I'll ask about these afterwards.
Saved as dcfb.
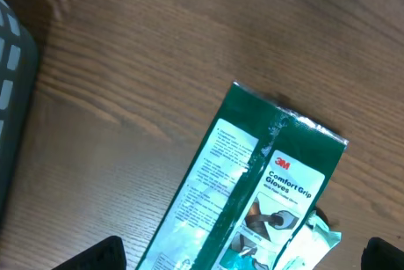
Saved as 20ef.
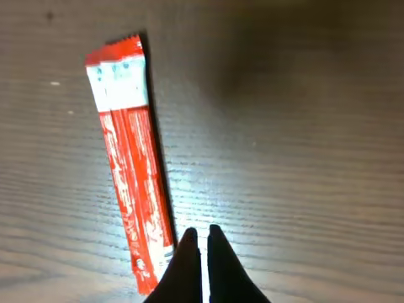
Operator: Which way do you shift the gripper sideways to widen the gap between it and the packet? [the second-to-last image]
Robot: Left
